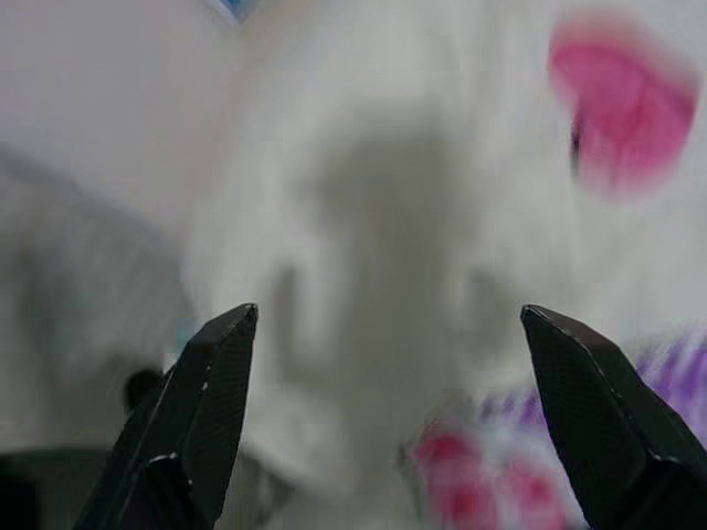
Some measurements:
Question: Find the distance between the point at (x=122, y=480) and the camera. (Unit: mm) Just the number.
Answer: 63

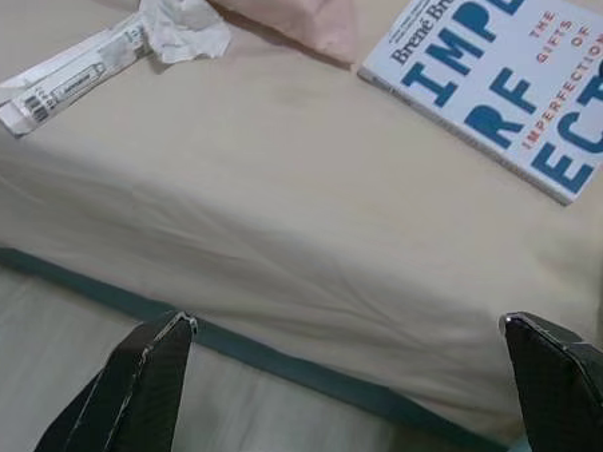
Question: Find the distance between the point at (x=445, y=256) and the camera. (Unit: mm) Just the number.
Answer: 387

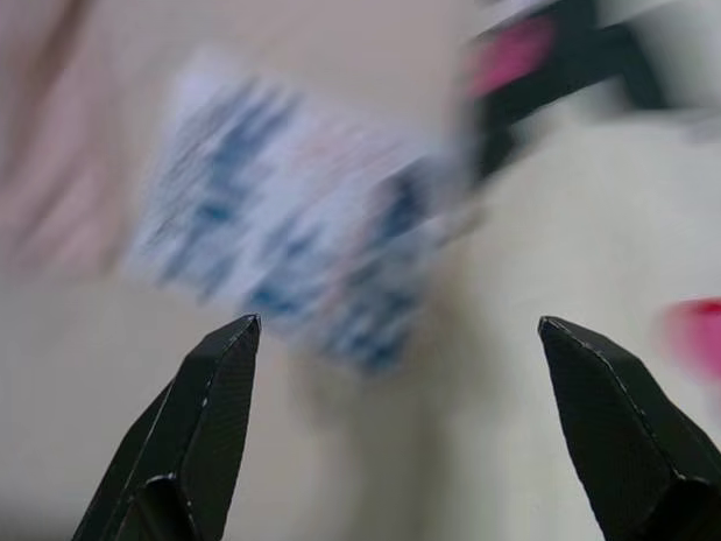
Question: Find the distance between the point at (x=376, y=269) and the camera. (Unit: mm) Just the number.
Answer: 323

